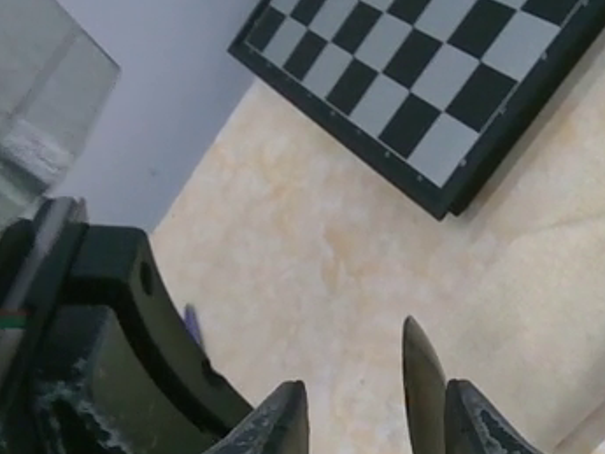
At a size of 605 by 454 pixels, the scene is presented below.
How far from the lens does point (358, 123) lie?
49.0 centimetres

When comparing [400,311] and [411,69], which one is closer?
[400,311]

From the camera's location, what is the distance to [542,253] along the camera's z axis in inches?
13.44

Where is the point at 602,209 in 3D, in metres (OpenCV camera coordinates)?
(0.136, -0.008, 0.330)

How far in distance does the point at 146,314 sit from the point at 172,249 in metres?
0.466

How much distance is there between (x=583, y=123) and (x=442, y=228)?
0.096 metres

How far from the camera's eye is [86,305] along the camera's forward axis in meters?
0.159

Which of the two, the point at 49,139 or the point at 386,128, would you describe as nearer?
the point at 49,139

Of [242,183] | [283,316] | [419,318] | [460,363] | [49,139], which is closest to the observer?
[49,139]

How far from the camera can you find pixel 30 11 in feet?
0.394

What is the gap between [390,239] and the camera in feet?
1.502

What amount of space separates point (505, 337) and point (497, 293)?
0.076 feet

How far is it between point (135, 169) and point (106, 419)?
0.560 meters

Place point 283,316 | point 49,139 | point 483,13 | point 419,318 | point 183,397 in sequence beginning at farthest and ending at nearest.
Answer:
point 283,316 > point 483,13 > point 419,318 > point 183,397 > point 49,139

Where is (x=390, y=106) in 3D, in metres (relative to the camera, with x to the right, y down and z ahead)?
(0.056, -0.074, 0.475)

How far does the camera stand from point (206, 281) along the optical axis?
576 mm

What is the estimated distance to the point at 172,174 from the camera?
0.696m

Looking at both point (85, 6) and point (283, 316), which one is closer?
point (283, 316)

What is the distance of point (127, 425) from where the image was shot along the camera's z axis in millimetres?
144

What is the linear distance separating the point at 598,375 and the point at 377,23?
30.0 cm

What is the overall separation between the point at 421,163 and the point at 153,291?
0.942 feet

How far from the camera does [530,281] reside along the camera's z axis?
342 millimetres

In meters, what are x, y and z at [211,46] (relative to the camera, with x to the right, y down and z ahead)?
(-0.073, -0.150, 0.663)
